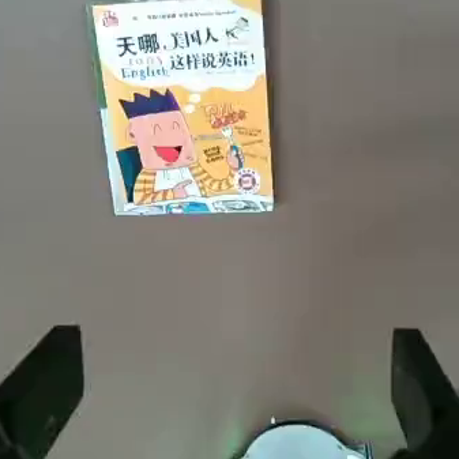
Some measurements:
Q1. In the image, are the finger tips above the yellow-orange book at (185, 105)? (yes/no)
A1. no

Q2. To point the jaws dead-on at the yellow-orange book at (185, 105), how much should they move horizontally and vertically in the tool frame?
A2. left by 8.9 centimeters, up by 6.0 centimeters

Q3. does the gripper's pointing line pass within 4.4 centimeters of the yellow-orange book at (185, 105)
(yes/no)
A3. no

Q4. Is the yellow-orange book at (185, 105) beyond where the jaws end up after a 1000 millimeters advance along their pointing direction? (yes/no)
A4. no

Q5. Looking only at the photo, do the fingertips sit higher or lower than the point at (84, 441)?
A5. higher

